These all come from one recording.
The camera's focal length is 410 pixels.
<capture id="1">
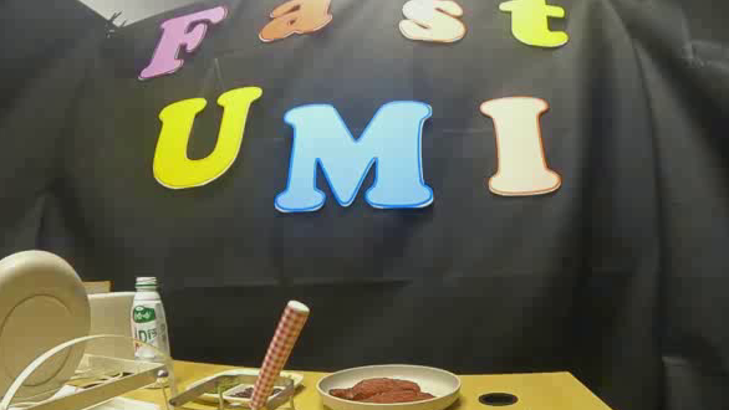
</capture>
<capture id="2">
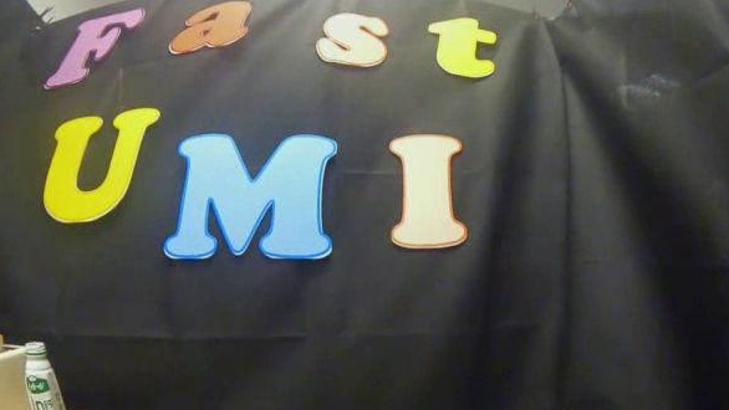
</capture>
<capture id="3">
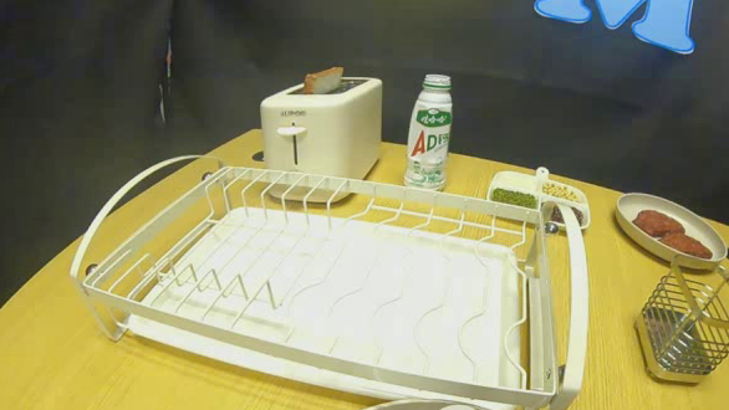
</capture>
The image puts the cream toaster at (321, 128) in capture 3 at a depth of 51 centimeters.
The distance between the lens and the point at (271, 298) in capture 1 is 86 centimeters.
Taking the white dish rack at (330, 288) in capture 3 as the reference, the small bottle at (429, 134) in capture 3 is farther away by 15 centimeters.
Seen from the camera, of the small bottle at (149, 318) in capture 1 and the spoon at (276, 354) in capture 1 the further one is the small bottle.
